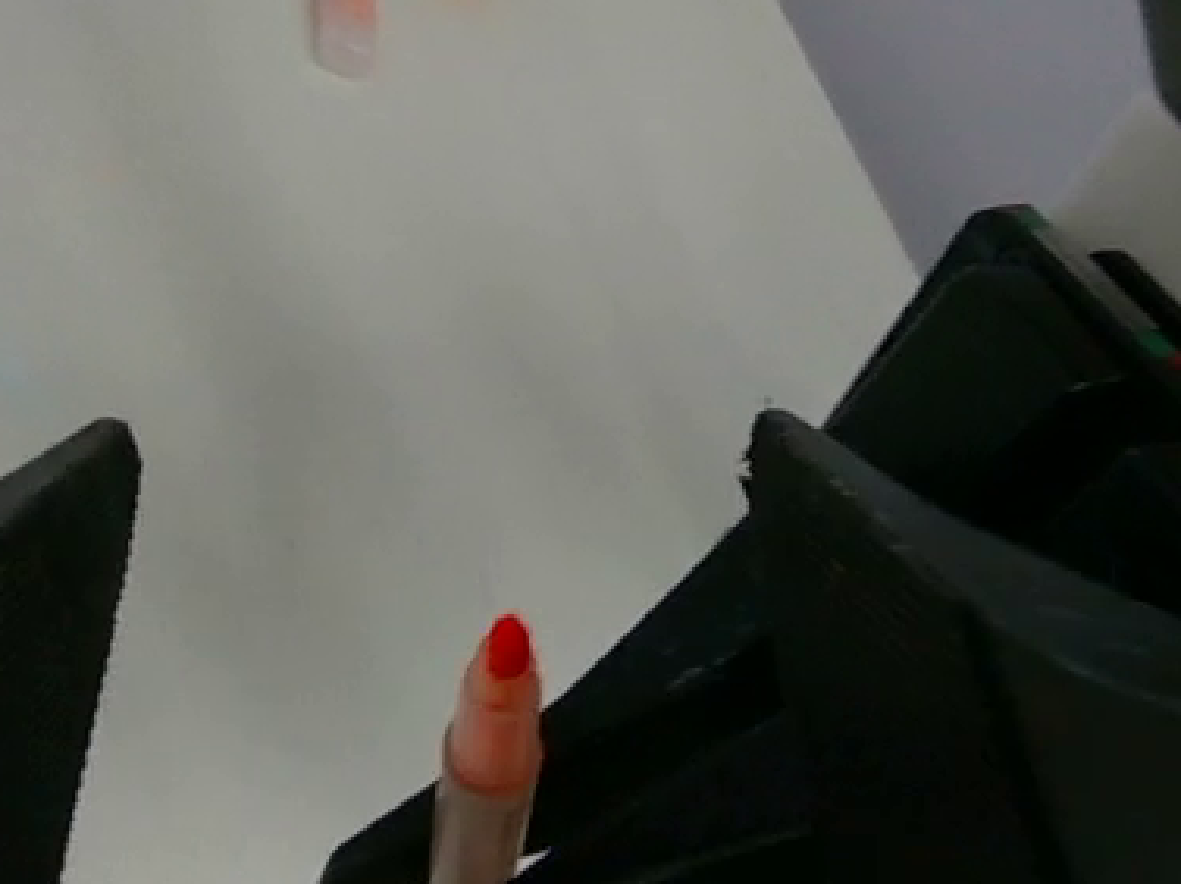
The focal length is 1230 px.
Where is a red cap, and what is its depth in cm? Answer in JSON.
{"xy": [509, 644], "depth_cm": 12.5}
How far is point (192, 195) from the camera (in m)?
0.385
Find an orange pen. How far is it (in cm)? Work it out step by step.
Position in the image: (487, 782)
Edge pixels: (442, 770), (533, 782)
Size in pixels = sqrt((533 - 442)^2 + (782 - 770)^2) = 92 px
True size ≈ 1.0 cm
Depth = focal length * true size / size in pixels = 1230 * 1.0 / 92 = 13.4 cm
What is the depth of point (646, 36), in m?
0.612
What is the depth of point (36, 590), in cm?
11.4
